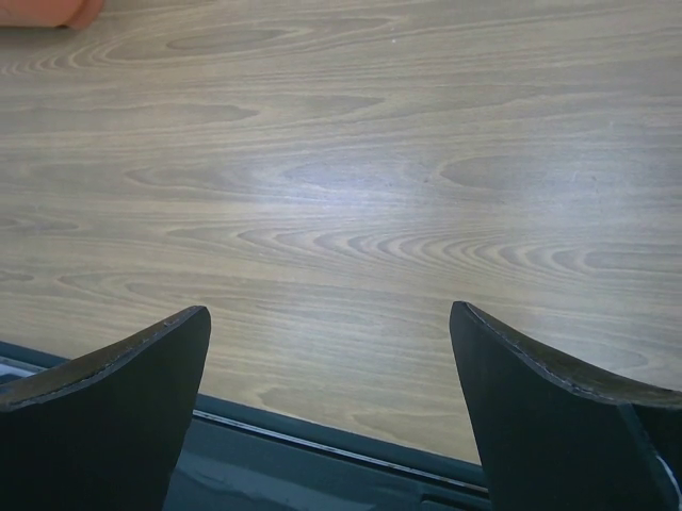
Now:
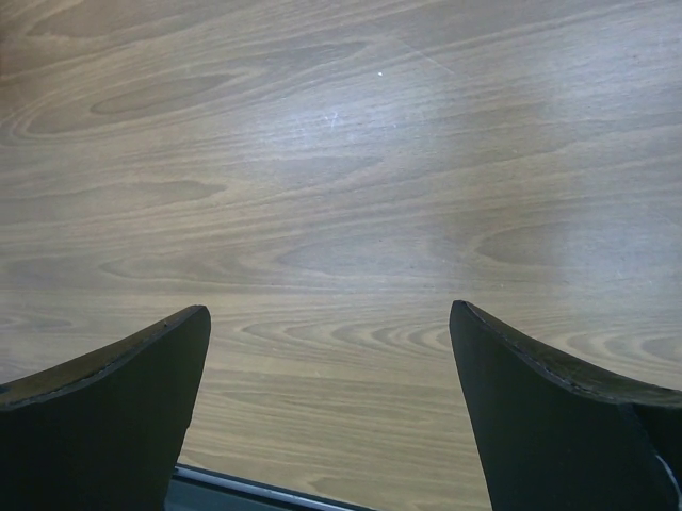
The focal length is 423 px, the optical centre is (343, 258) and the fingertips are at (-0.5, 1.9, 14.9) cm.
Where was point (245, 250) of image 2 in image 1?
[260, 164]
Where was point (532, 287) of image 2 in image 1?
[477, 205]
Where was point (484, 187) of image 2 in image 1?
[452, 126]
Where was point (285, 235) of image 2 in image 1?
[295, 154]
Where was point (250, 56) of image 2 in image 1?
[304, 20]
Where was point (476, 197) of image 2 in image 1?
[446, 133]
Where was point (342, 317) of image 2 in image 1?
[326, 226]
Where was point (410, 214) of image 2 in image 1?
[396, 143]
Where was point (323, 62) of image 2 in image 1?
[356, 29]
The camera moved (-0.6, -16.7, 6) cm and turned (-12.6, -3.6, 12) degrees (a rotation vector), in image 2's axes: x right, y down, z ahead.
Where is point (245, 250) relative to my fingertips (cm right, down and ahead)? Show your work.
Match in image 1: (260, 164)
Lens distortion: small
Without the rotation = (260, 164) rotated by (12.6, 3.6, -12) degrees = (253, 81)
Disparity in y = 81 - 250 = -169 px
Pixels from centre = 81 - 258 = -177 px
Depth = (focal length · move down - pixels from centre · move ahead) / disparity = (423 · (-16.7) - (-177) · 6) / (-169) = (-7064.1 - (-1062)) / (-169) = -6002.1 / (-169) = 35.5 cm
Right of the camera = (x - centre x) · depth / focal length = (245 - 343) · 35.5 / 423 = -8.2 cm
Down from the camera = (y - centre y) · depth / focal length = (250 - 258) · 35.5 / 423 = -0.7 cm
Offset = (right, down, depth) - fingertips = (-8.2, -0.7, 35.5) - (-0.5, 1.9, 14.9) = (-7.7, -2.6, 20.6) cm
Between the fingers? no
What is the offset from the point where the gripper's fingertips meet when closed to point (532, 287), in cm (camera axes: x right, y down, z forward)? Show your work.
Match in image 1: (477, 205)
Lens distortion: small
Without the rotation = (477, 205) rotated by (12.6, 3.6, -12) degrees = (491, 72)
Disparity in y = 72 - 287 = -215 px
Pixels from centre = 72 - 258 = -186 px
Depth = (focal length · move down - pixels from centre · move ahead) / disparity = (423 · (-16.7) - (-186) · 6) / (-215) = (-7064.1 - (-1116)) / (-215) = -5948.1 / (-215) = 27.7 cm
Right of the camera = (x - centre x) · depth / focal length = (532 - 343) · 27.7 / 423 = 12.4 cm
Down from the camera = (y - centre y) · depth / focal length = (287 - 258) · 27.7 / 423 = 1.9 cm
Offset = (right, down, depth) - fingertips = (12.4, 1.9, 27.7) - (-0.5, 1.9, 14.9) = (12.9, 0.0, 12.8) cm
Between the fingers? no
